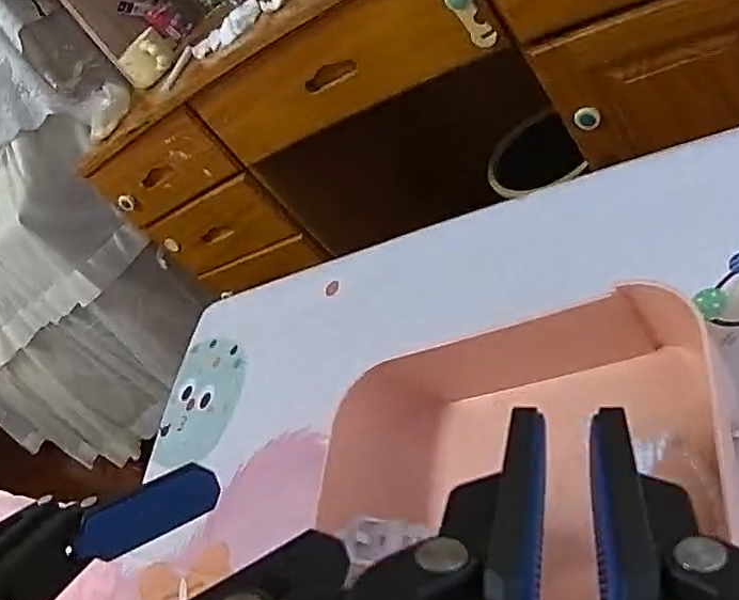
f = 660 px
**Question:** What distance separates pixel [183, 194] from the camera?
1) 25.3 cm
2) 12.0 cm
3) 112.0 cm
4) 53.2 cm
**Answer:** 3) 112.0 cm

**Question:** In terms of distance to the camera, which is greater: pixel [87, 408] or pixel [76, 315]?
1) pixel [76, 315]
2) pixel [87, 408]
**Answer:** 2) pixel [87, 408]

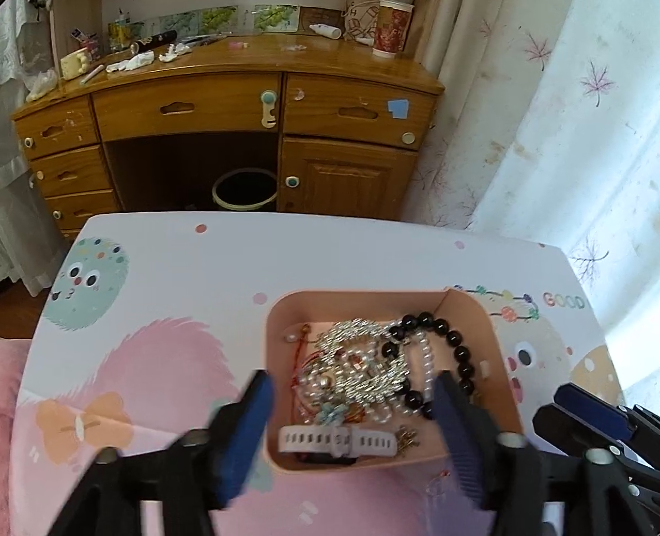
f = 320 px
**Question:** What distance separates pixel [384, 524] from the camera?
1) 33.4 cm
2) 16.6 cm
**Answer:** 2) 16.6 cm

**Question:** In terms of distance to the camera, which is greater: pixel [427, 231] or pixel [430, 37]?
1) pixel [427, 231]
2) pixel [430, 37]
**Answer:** 2) pixel [430, 37]

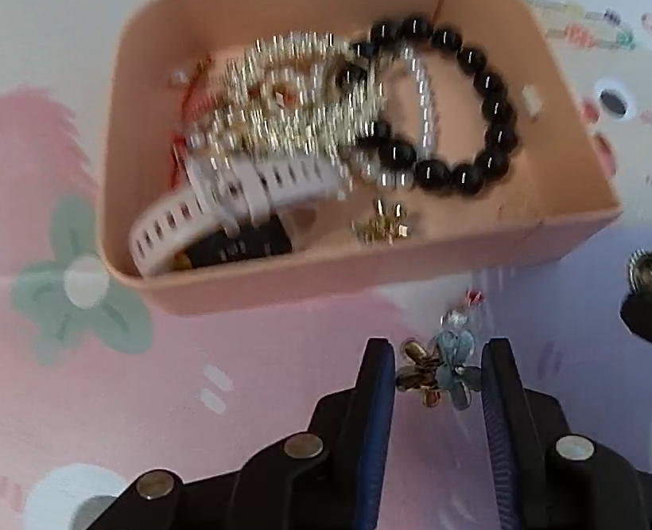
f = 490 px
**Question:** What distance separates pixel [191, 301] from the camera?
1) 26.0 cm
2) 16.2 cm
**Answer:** 2) 16.2 cm

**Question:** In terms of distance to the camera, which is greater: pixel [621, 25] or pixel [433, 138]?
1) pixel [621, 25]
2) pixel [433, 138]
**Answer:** 1) pixel [621, 25]

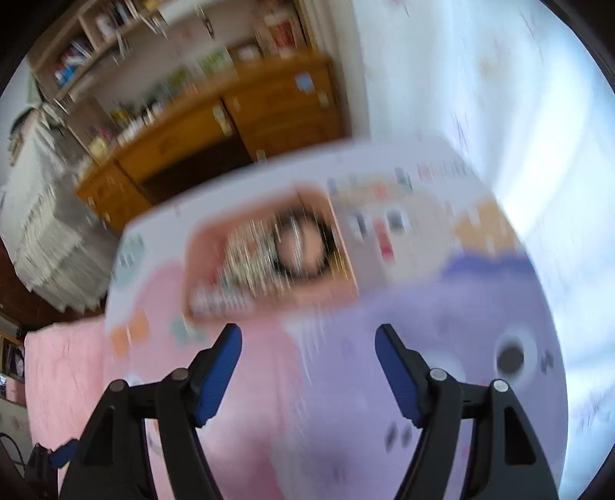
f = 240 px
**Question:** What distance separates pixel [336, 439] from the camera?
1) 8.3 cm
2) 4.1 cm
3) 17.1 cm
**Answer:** 3) 17.1 cm

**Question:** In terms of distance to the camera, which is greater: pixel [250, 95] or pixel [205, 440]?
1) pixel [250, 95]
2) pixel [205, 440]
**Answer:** 1) pixel [250, 95]

